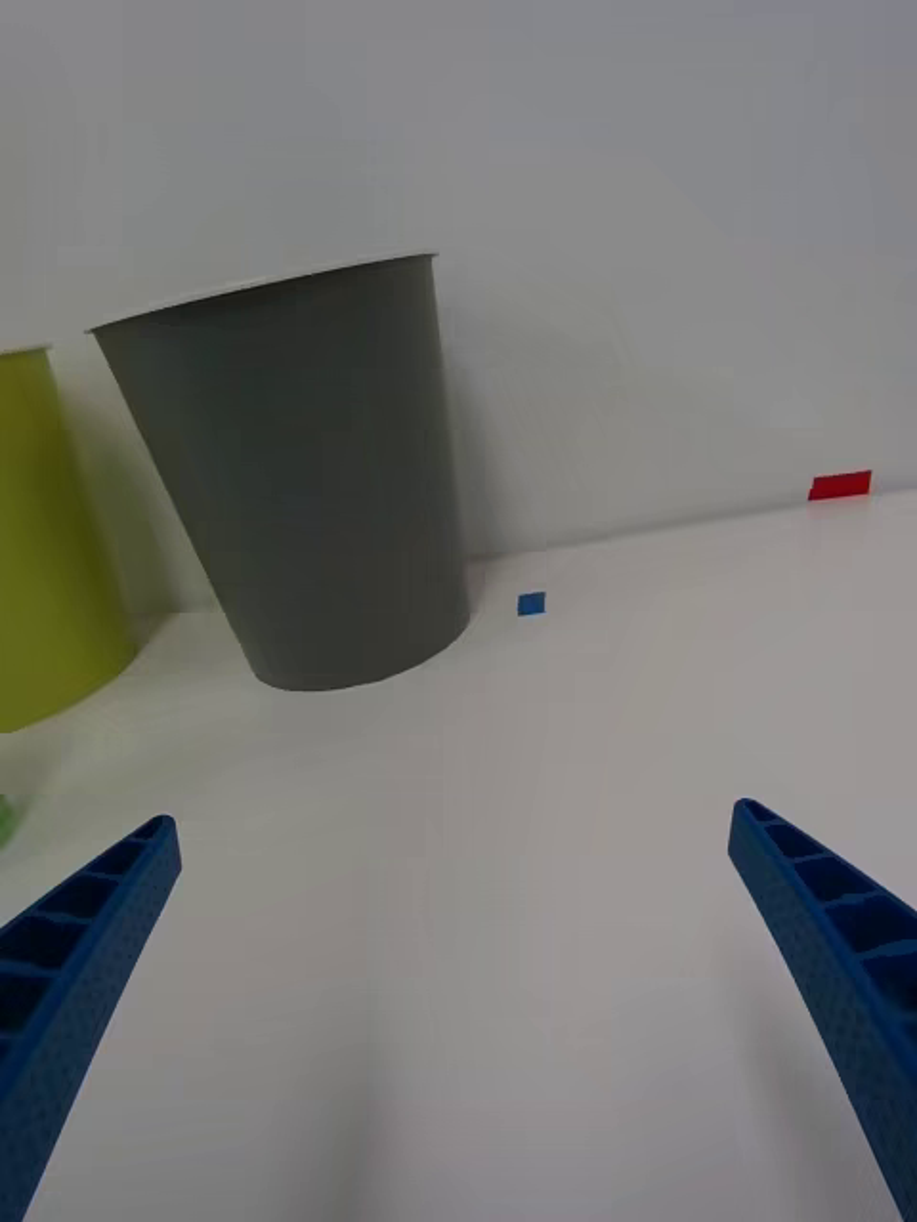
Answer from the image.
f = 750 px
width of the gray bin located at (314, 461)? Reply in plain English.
Edge to edge, the gray bin located at (314, 461) spans 6.4 in.
